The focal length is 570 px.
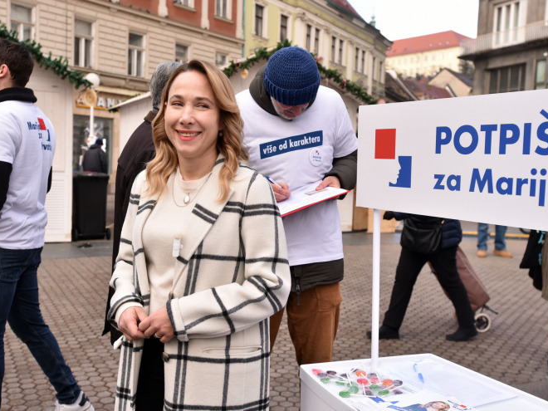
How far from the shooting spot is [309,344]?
2671mm

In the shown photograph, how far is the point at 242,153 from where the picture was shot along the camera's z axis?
1.99 m

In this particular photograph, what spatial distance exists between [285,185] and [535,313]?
5206 mm

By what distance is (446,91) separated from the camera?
7193 cm

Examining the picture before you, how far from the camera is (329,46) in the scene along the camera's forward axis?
125 feet

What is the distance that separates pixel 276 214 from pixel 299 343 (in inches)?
43.0

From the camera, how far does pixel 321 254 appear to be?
2.63m

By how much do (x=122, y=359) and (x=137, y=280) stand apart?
10.8 inches

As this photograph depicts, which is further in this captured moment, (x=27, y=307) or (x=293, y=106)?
(x=27, y=307)

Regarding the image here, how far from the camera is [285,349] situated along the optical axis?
4.85 metres

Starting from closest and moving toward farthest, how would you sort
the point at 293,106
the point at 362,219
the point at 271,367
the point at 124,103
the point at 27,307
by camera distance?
the point at 293,106
the point at 27,307
the point at 271,367
the point at 124,103
the point at 362,219

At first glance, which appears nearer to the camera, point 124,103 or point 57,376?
point 57,376

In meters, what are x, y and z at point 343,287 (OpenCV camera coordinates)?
(0.91, 1.08, 7.48)

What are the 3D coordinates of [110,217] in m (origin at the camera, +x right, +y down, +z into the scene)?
(-4.37, 0.31, 15.06)

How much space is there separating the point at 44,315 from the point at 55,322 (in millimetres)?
284

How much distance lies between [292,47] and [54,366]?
2211 mm

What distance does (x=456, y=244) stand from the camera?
518cm

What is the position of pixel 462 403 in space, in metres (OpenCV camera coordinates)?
(0.60, 0.63, 1.82)

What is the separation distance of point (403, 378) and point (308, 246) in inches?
29.7

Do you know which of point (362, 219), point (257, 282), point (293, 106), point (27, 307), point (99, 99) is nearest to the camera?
point (257, 282)

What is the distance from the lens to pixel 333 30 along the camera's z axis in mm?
38392

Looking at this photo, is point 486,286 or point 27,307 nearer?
point 27,307

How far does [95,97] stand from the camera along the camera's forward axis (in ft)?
33.9
